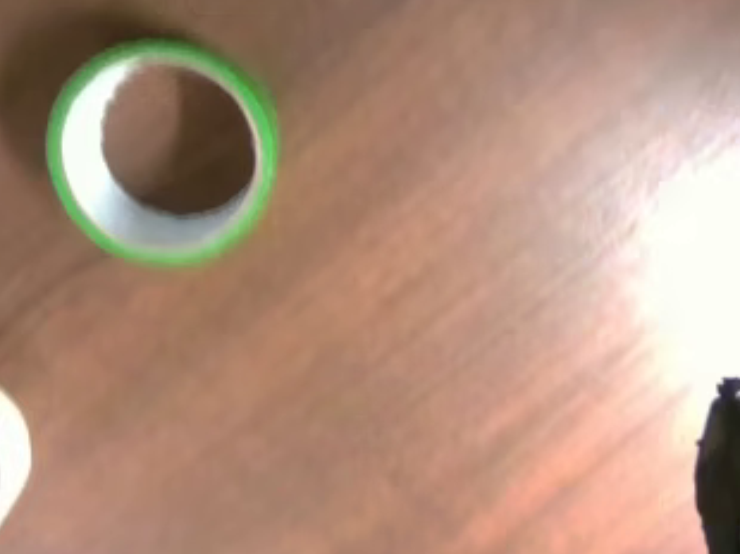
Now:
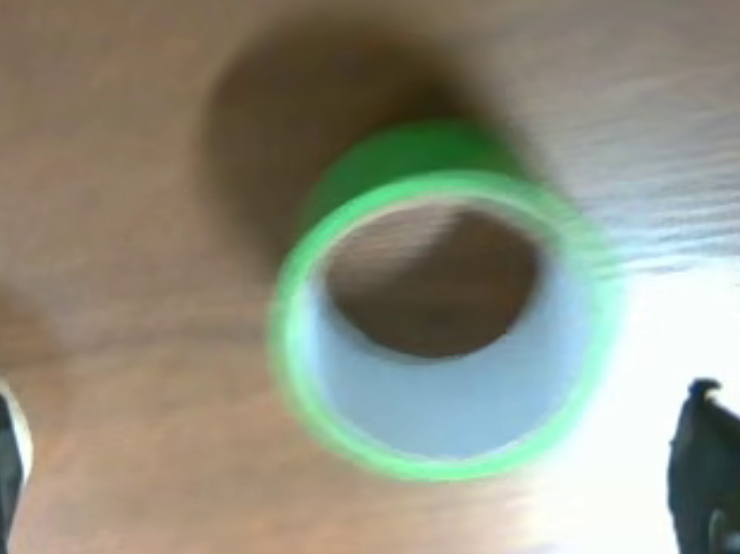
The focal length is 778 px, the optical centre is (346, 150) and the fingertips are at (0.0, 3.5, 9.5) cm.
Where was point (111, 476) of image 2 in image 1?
[77, 400]
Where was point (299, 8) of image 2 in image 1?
[15, 27]
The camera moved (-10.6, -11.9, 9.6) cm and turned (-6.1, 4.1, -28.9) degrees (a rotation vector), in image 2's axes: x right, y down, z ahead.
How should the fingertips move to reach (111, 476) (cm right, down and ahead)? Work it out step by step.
Same point in image 1: (77, 400)
Lens distortion: small
Without the rotation = (77, 400) rotated by (6.1, -4.1, 28.9) degrees = (-48, 146)
Shift in y = 146 - 476 = -330 px
Pixels from centre = 146 - 150 = -4 px
Depth = (focal length * move down - pixels from centre * move ahead) / shift = (778 * (-11.9) - (-4) * 9.6) / (-330) = (-9258.2 - (-38.4)) / (-330) = -9219.8 / (-330) = 27.9 cm
Right of the camera = (x - centre x) * depth / focal length = (111 - 346) * 27.9 / 778 = -8.4 cm
Down from the camera = (y - centre y) * depth / focal length = (476 - 150) * 27.9 / 778 = 11.7 cm
From the fingertips = (right, down, depth) - fingertips = (-8.4, 11.7, 27.9) - (0.0, 3.5, 9.5) = (-8.4, 8.2, 18.4) cm
Between the fingers? no
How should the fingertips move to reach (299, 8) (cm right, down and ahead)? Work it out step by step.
Same point in image 1: (15, 27)
Lens distortion: small
Without the rotation = (15, 27) rotated by (6.1, -4.1, 28.9) degrees = (67, -232)
Shift in y = -232 - 8 = -240 px
Pixels from centre = -232 - 150 = -382 px
Depth = (focal length * move down - pixels from centre * move ahead) / shift = (778 * (-11.9) - (-382) * 9.6) / (-240) = (-9258.2 - (-3667.2)) / (-240) = -5591 / (-240) = 23.3 cm
Right of the camera = (x - centre x) * depth / focal length = (299 - 346) * 23.3 / 778 = -1.4 cm
Down from the camera = (y - centre y) * depth / focal length = (8 - 150) * 23.3 / 778 = -4.3 cm
From the fingertips = (right, down, depth) - fingertips = (-1.4, -4.3, 23.3) - (0.0, 3.5, 9.5) = (-1.4, -7.8, 13.8) cm
Between the fingers? no
